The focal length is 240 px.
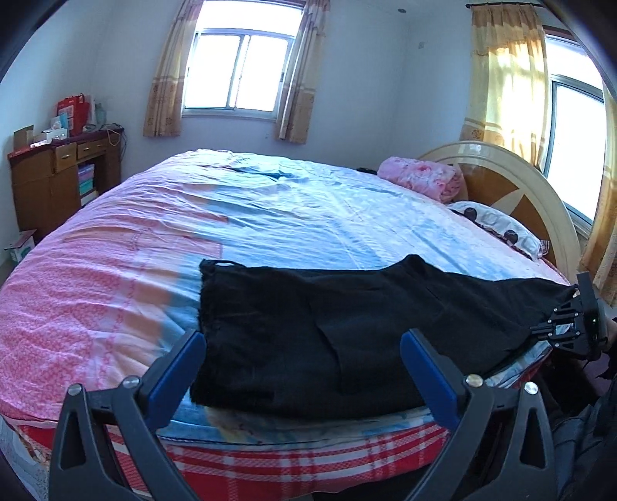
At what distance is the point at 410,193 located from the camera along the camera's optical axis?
117.1 centimetres

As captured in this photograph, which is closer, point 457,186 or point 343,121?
point 457,186

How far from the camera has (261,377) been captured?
0.144 m

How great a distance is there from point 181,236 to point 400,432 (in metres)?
0.363

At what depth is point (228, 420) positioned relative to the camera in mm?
139

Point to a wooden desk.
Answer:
(58, 177)

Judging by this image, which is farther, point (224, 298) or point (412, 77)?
point (412, 77)

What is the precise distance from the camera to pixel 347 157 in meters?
2.384

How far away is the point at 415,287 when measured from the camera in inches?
11.46

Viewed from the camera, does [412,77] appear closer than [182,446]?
No

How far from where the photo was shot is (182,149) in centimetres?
190.4

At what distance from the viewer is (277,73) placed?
1.809 m

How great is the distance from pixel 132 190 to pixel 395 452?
0.602 metres

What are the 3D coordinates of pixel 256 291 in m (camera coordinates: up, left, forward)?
(-0.025, 0.040, 0.207)

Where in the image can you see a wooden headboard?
[513,181]

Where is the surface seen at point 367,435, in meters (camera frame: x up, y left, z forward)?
(-0.136, -0.052, 0.145)

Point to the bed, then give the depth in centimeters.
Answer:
(270, 216), 47.5 centimeters

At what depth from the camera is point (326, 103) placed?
203.0cm

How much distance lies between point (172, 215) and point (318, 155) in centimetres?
225.1

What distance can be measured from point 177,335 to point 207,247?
15.6cm
